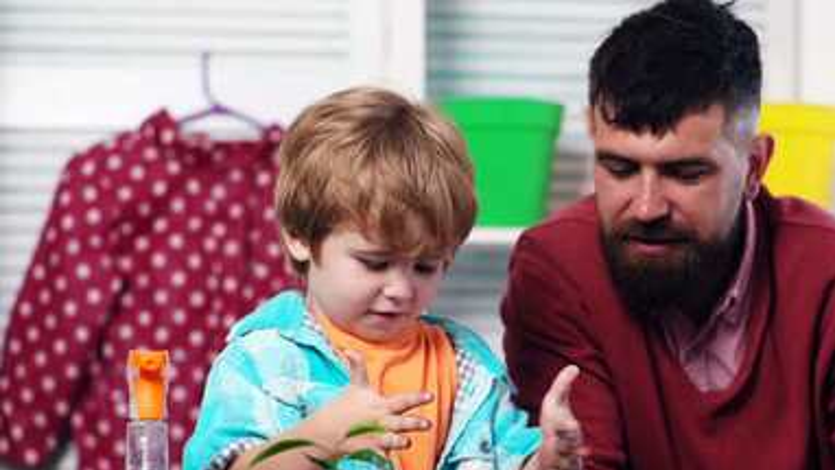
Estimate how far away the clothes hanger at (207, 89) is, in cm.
467.7
